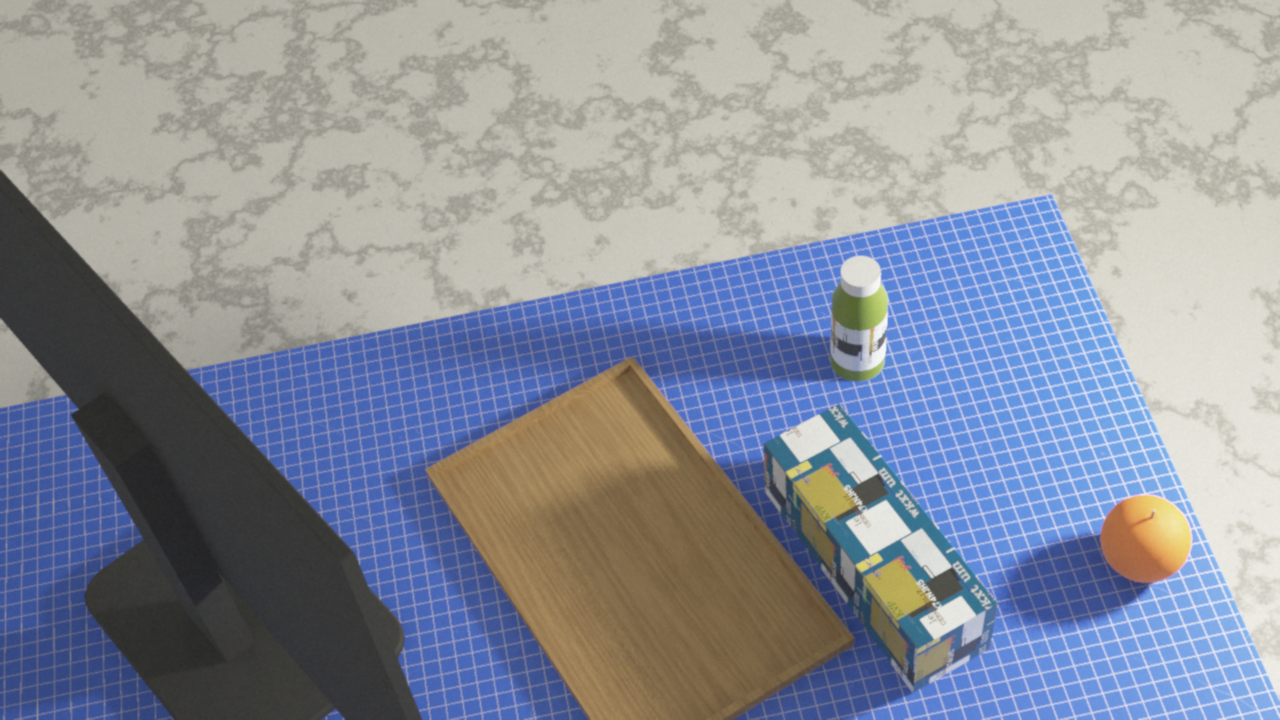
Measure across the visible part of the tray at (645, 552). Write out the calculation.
Physical size ≈ 19.5 cm
Endpoints: (529, 630), (738, 491)
Size in the image = sqrt((738 - 529)^2 + (630 - 491)^2) = 251 px
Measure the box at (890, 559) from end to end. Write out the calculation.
Physical size ≈ 21.1 cm
Endpoints: (794, 428), (965, 662)
Size in the image = sqrt((965 - 794)^2 + (662 - 428)^2) = 290 px
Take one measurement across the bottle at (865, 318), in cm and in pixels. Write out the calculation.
Physical size ≈ 4.2 cm
Endpoints: (831, 318), (886, 319)
Size in the image = sqrt((886 - 831)^2 + (319 - 318)^2) = 55 px
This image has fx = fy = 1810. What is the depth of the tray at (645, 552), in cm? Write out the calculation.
Distance from the camera = focal length * physical size / size in the image = 1810 * 19.5 / 251 = 140.6 cm
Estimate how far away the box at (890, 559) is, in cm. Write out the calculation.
Distance from the camera = focal length * physical size / size in the image = 1810 * 21.1 / 290 = 131.7 cm
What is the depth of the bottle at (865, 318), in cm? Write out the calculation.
Distance from the camera = focal length * physical size / size in the image = 1810 * 4.2 / 55 = 138.2 cm
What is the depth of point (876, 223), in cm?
240.7
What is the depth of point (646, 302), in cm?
152.6
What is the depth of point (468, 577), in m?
1.382
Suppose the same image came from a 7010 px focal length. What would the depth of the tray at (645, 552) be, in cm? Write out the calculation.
Distance from the camera = focal length * physical size / size in the image = 7010 * 19.5 / 251 = 544.6 cm
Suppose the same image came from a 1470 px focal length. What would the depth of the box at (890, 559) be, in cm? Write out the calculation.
Distance from the camera = focal length * physical size / size in the image = 1470 * 21.1 / 290 = 107.0 cm
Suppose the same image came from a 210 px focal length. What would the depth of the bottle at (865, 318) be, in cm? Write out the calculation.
Distance from the camera = focal length * physical size / size in the image = 210 * 4.2 / 55 = 16.0 cm
